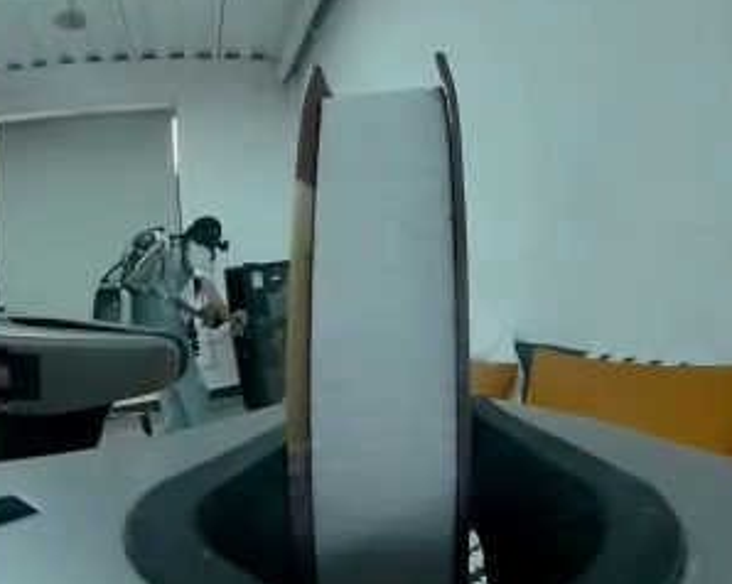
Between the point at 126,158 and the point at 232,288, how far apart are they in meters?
1.617

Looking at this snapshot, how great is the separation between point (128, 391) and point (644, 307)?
3.010 feet

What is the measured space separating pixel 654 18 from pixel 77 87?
3.891 meters

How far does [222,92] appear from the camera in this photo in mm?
2885

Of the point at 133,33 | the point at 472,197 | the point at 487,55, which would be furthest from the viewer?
the point at 133,33

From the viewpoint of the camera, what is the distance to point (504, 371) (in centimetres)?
101.0

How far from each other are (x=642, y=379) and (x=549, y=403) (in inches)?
9.25

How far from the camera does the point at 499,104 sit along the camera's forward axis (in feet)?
3.198

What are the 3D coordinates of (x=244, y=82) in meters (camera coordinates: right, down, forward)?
(-1.134, -1.832, 2.931)

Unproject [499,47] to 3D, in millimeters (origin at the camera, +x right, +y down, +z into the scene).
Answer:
(397, -725, 912)

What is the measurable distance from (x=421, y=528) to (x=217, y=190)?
128.36 inches

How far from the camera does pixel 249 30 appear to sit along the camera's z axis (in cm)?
249.7

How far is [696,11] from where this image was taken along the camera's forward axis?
1.374 feet

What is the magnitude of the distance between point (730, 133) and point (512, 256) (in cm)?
67.7

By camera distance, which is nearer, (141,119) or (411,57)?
(411,57)

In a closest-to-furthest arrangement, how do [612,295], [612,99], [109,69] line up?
[612,99] → [612,295] → [109,69]

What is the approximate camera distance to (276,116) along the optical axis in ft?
9.940

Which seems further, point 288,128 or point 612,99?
point 288,128

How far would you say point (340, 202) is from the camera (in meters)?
0.082

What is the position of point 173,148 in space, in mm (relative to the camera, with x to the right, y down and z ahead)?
(-1719, -1194, 2935)

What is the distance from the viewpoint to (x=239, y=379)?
2.964 m

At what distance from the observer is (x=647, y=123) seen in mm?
603

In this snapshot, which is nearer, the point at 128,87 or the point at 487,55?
the point at 487,55
